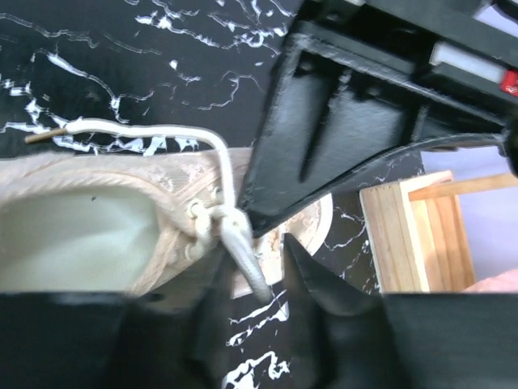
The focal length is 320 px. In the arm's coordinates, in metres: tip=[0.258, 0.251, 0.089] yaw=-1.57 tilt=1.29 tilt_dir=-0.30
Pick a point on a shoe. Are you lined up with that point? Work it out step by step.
Shoe: at (107, 223)
Spot straight below the gripper: (173, 253)
Gap right in the picture ≈ -0.057 m
Gap up in the picture ≈ 0.005 m
Picture right, in the arm's axes = (cos(yaw), sin(yaw)) = (cos(-1.57), sin(-1.57)) = (0.001, -1.000)
Picture up, in the arm's axes = (-sin(yaw), cos(yaw)) = (1.000, 0.001)
Move = gap right × picture right + gap up × picture up = -0.057 × (0.001, -1.000) + 0.005 × (1.000, 0.001) = (0.005, 0.057) m
New position = tip + move = (0.258, 0.251) + (0.005, 0.057) = (0.263, 0.308) m
Length of the move = √(0.005² + 0.057²) = 0.057 m
Lined up (within 0.02 m)? 0.057 ≥ 0.02, so no
